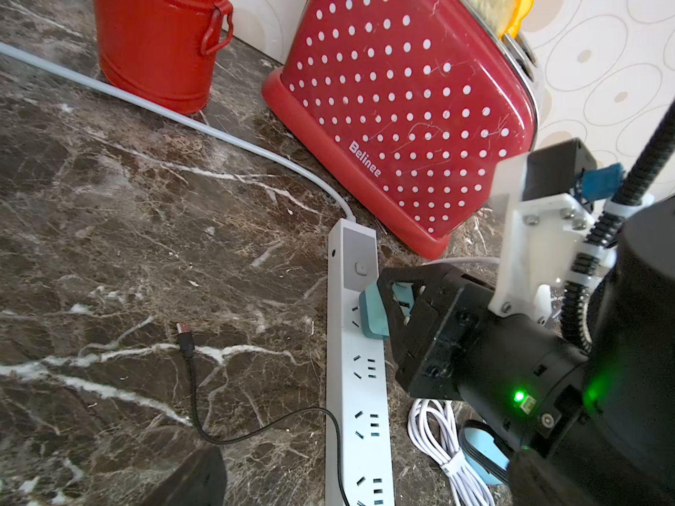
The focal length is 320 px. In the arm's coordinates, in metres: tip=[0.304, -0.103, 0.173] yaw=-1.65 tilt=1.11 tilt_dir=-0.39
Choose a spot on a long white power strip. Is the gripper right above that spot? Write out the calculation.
Long white power strip: at (356, 366)
Spot straight below the gripper: (236, 483)
Offset right in the picture ≈ 0.072 m
Offset up in the picture ≈ 0.079 m
Picture right, in the arm's axes = (cos(yaw), sin(yaw)) = (cos(-1.65), sin(-1.65)) = (-0.079, -0.997)
Picture up, in the arm's axes = (-sin(yaw), cos(yaw)) = (0.997, -0.079)
Move = offset right * picture right + offset up * picture up = 0.072 * (-0.079, -0.997) + 0.079 * (0.997, -0.079) = (0.073, -0.078) m
Target = tip + move = (0.304, -0.103) + (0.073, -0.078) = (0.377, -0.181) m
Length of the move = sqrt(0.073^2 + (-0.078)^2) = 0.107 m
Lined up (within 0.02 m)? 0.107 >= 0.02, so no
